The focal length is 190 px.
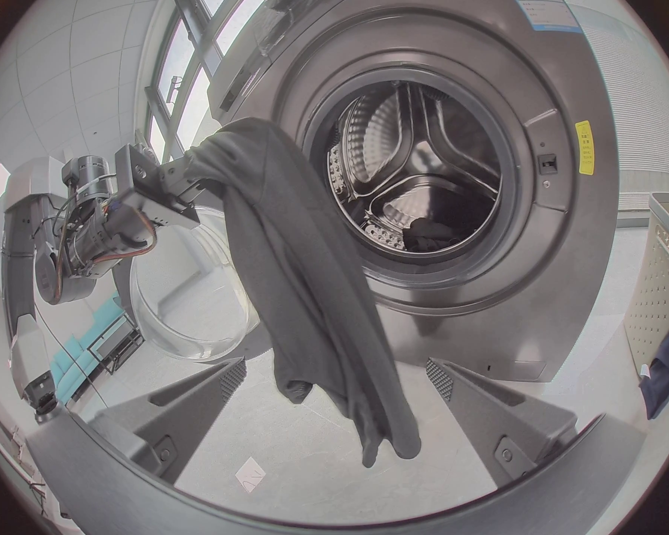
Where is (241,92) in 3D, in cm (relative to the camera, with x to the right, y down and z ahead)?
(-16.5, -31.3, 24.9)

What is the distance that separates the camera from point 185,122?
148.7 cm

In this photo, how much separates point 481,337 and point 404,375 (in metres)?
0.264

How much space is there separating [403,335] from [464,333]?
5.56 inches

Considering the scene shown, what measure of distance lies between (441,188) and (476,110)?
35.1cm

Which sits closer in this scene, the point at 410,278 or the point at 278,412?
the point at 410,278

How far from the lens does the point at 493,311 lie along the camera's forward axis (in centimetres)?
25.4

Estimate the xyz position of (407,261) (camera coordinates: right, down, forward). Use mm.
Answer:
(144, -12, 367)

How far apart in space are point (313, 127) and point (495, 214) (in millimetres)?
292

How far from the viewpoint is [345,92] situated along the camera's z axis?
190mm

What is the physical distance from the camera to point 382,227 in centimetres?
59.0

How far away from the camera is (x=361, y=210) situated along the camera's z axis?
1.927ft

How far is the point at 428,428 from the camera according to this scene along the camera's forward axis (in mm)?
339

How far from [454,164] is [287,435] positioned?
84.9cm

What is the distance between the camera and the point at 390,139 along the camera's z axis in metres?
0.443

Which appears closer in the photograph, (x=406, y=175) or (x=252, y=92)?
(x=252, y=92)

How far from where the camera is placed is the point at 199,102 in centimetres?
120.5

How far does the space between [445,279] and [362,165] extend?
16.92 inches

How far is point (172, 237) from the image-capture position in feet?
0.926

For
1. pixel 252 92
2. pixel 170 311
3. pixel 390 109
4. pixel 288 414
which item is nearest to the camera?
pixel 252 92

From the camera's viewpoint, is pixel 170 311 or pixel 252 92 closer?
pixel 252 92

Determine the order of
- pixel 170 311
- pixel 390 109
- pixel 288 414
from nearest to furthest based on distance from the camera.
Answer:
1. pixel 170 311
2. pixel 390 109
3. pixel 288 414

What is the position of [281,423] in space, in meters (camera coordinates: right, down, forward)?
(-0.156, 0.474, 0.483)
